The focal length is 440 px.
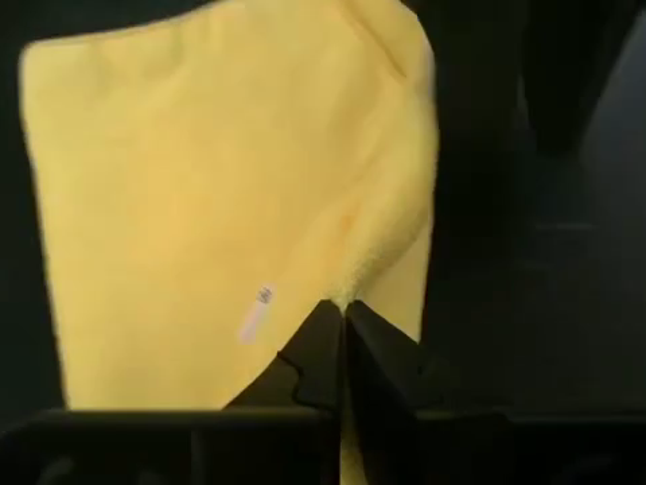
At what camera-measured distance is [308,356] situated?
7.4cm

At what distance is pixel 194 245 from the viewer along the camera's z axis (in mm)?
170

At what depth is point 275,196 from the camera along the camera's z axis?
0.568 ft

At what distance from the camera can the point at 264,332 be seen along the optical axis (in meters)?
0.155

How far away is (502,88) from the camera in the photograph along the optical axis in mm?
224

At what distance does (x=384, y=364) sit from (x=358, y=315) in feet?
0.077

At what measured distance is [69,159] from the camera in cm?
19.3

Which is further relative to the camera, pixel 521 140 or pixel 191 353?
pixel 521 140

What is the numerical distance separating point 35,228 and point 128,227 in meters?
0.049

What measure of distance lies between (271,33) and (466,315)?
5.83 inches

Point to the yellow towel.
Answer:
(369, 271)

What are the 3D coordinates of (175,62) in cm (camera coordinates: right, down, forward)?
(-6.9, -8.4, 20.0)

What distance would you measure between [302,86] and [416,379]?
14.9 centimetres

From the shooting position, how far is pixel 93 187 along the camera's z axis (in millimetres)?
186

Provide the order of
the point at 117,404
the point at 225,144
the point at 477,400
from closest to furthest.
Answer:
the point at 477,400 → the point at 117,404 → the point at 225,144

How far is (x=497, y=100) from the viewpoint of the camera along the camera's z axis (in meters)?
0.220

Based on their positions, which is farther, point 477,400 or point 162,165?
point 162,165

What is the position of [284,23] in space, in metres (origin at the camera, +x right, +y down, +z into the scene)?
(-0.018, -0.099, 0.197)
